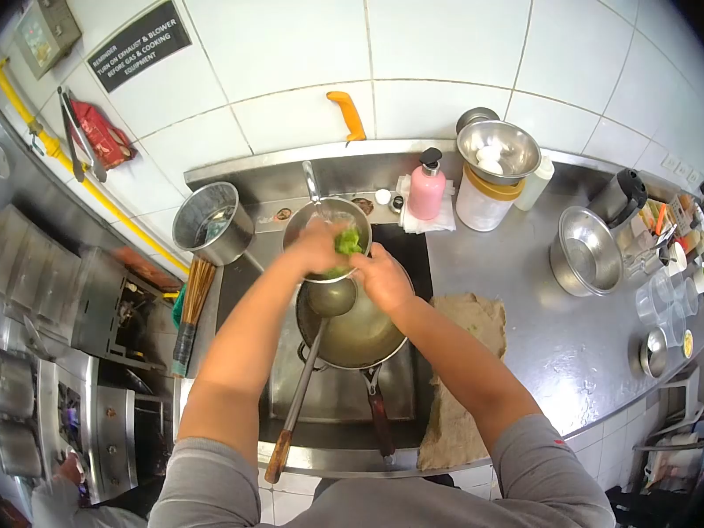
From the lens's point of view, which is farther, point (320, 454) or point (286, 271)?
point (320, 454)

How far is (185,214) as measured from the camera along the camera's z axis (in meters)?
0.632

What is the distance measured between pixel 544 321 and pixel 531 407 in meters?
0.343

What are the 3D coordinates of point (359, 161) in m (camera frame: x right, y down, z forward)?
(0.019, -0.240, 0.606)

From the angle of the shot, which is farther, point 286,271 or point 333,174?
point 333,174

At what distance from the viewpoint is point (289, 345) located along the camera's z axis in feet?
2.948

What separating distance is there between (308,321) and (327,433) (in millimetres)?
688

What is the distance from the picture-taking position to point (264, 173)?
639mm

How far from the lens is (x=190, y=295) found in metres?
0.587

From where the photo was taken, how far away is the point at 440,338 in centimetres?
38.0

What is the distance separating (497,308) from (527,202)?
318mm

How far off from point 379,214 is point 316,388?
1.973 feet

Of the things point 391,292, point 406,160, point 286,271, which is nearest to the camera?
point 286,271

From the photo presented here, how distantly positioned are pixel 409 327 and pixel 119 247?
4.629 ft

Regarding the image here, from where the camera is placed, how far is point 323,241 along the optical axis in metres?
0.447

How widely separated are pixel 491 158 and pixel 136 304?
2.001 metres

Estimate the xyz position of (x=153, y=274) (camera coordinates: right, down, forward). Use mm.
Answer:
(-1211, 59, 1331)

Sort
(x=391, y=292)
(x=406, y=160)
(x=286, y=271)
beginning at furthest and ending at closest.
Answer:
(x=406, y=160) > (x=391, y=292) > (x=286, y=271)

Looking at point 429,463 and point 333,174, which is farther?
point 333,174

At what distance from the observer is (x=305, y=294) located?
667 millimetres

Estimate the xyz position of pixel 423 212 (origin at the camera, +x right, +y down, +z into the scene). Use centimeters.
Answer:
(16.9, -12.3, 62.2)

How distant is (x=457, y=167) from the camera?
23.36 inches

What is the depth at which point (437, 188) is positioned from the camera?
0.562 meters
